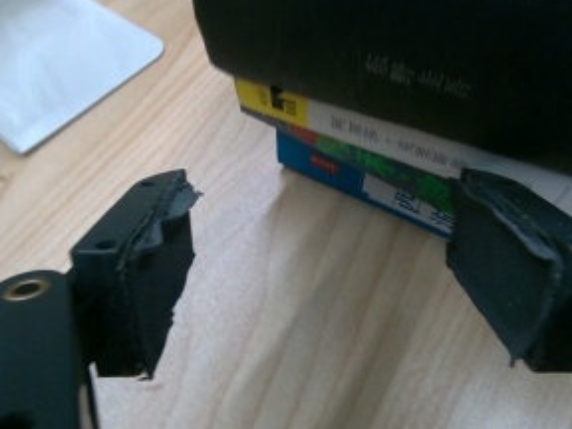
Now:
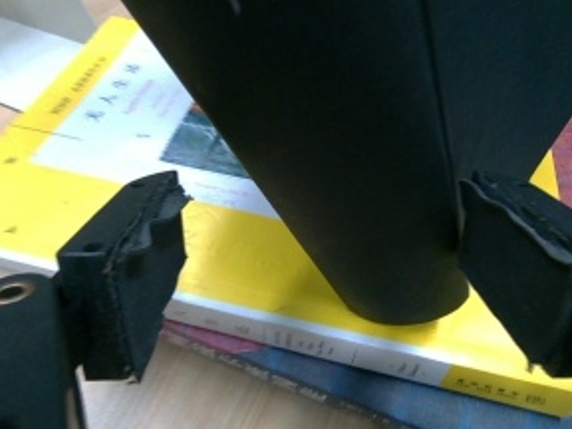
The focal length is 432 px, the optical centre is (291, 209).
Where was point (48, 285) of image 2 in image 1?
on the gripper
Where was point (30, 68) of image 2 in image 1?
out of view
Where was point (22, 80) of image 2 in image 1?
out of view
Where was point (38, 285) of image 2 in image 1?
on the gripper
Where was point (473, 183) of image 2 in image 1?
on the gripper
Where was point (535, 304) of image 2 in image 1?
on the gripper
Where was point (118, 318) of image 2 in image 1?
on the gripper
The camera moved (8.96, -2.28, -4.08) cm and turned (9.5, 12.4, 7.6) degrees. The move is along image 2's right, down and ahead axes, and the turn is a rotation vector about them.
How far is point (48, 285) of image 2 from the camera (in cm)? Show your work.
Match in image 1: it moves with the camera, so can't triangulate
Depth ≈ 7.0 cm
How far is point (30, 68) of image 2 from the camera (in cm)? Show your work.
Match in image 1: out of view, so can't triangulate
Depth ≈ 31.4 cm
